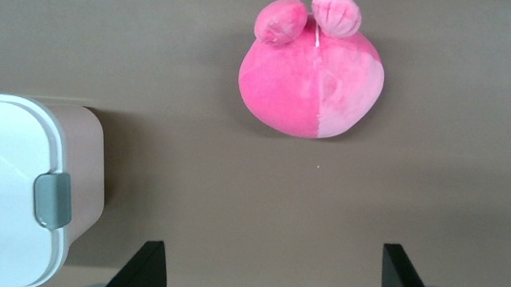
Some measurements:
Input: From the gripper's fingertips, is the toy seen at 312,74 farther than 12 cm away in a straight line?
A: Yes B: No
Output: A
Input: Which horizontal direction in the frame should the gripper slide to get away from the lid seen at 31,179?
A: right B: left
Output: A
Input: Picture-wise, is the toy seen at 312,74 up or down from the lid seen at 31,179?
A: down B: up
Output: B
